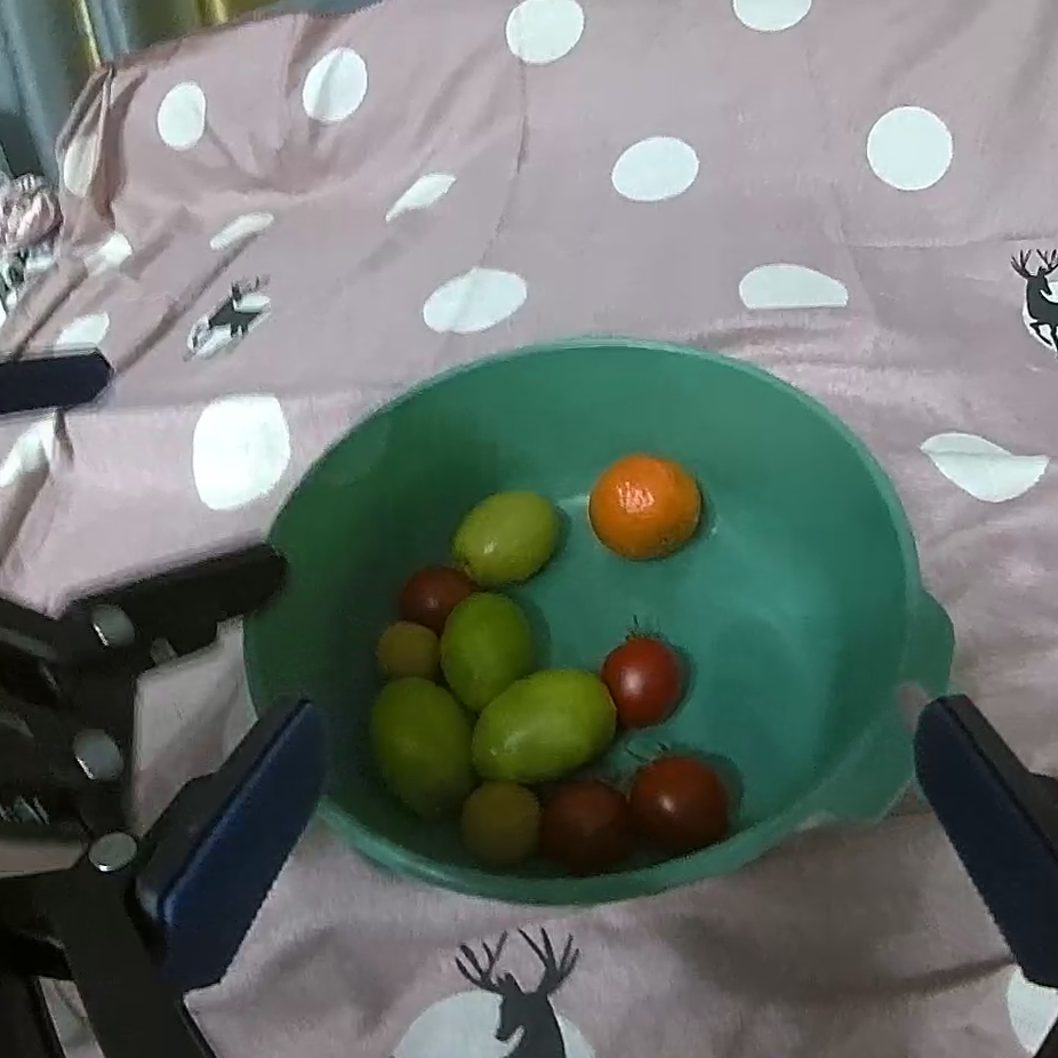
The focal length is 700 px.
Operator: Nearer to camera: the green bowl, or the pink dotted cloth?
Robot: the green bowl
Operator: Tell me if the orange is wider than 9 cm.
Robot: no
Operator: How far do you reckon the green bowl at pixel (868, 488) is from the pink dotted cloth at pixel (743, 237)?
Robot: 31.0 cm
